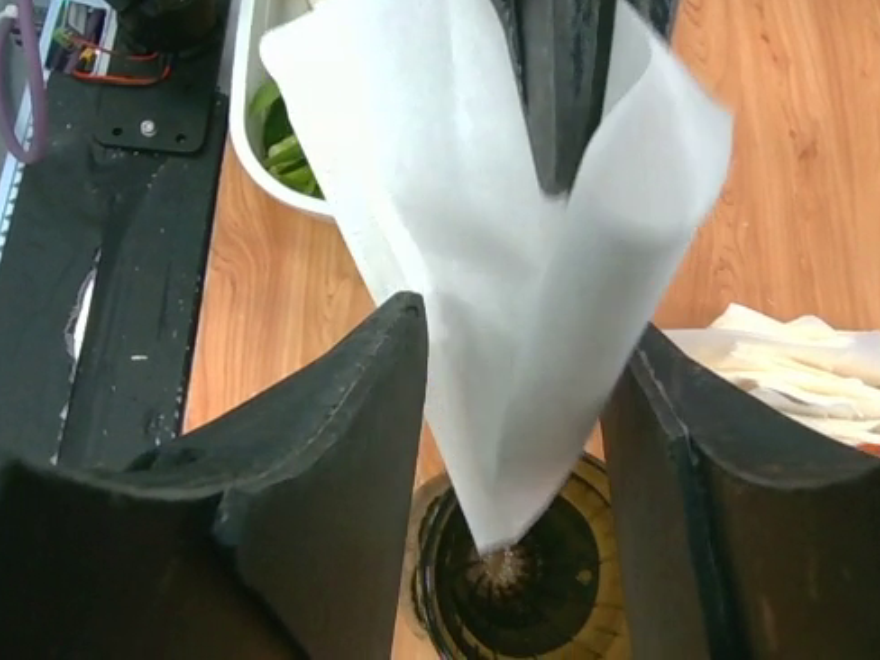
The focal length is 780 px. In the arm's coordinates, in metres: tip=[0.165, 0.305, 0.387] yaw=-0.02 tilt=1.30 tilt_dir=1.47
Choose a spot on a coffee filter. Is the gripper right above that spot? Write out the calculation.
Coffee filter: at (484, 211)
Going straight down, the gripper lands at: (486, 316)
Gap right in the picture ≈ -0.006 m
Gap up in the picture ≈ 0.010 m
Picture right, in the arm's axes = (cos(yaw), sin(yaw)) = (cos(-0.02), sin(-0.02)) = (1.000, -0.020)
Picture up, in the arm's axes = (-sin(yaw), cos(yaw)) = (0.020, 1.000)
Move = gap right × picture right + gap up × picture up = -0.006 × (1.000, -0.020) + 0.010 × (0.020, 1.000) = (-0.006, 0.010) m
Target = tip + move = (0.165, 0.305) + (-0.006, 0.010) = (0.159, 0.315) m
Distance to move = √((-0.006)² + 0.010²) = 0.012 m
Lined up (within 0.02 m)? 0.012 < 0.02, so yes
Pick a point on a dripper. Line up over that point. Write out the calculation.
Dripper: at (527, 606)
Going straight down, the gripper lands at: (486, 316)
Gap right in the picture ≈ 0.084 m
Gap up in the picture ≈ -0.063 m
Picture right, in the arm's axes = (cos(yaw), sin(yaw)) = (cos(-0.02), sin(-0.02)) = (1.000, -0.020)
Picture up, in the arm's axes = (-sin(yaw), cos(yaw)) = (0.020, 1.000)
Move = gap right × picture right + gap up × picture up = 0.084 × (1.000, -0.020) + (-0.063) × (0.020, 1.000) = (0.083, -0.065) m
Target = tip + move = (0.165, 0.305) + (0.083, -0.065) = (0.248, 0.240) m
Distance to move = √(0.083² + (-0.065)²) = 0.105 m
Lined up to begin with (within 0.02 m)? 0.105 ≥ 0.02, so no
